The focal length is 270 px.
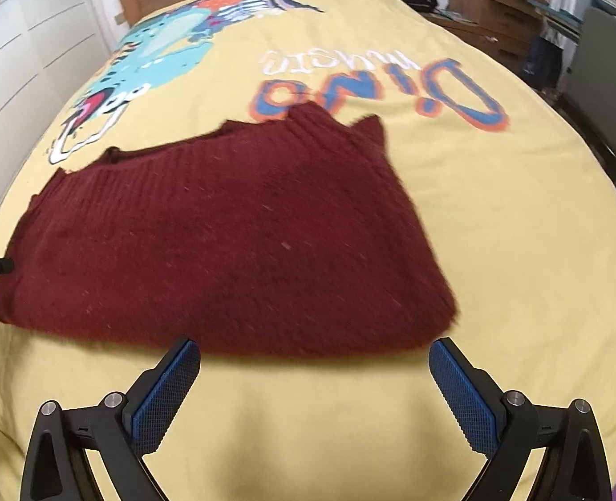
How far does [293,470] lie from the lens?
0.421 feet

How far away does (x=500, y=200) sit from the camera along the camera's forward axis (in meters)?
0.207

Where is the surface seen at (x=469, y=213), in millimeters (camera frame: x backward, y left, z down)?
(-203, -137, -33)

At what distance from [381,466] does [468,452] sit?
0.060m

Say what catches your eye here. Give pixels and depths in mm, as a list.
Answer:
- bedspread (522,231): 189 mm

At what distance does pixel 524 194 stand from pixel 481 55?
49.0 centimetres

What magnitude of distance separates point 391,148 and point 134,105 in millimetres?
468

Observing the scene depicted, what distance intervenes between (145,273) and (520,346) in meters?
0.286

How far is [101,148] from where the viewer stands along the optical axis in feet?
1.084

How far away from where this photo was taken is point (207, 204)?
8.06 inches

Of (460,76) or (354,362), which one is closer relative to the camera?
(354,362)

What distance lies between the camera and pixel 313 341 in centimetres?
16.2

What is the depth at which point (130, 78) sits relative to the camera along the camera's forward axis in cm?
51.2

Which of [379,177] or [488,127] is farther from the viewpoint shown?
[488,127]

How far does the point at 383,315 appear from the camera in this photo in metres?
0.158

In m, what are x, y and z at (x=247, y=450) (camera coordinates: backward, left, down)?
(-0.136, 0.039, 0.125)

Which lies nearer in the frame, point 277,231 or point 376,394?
point 376,394

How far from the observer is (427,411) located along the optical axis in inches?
5.44
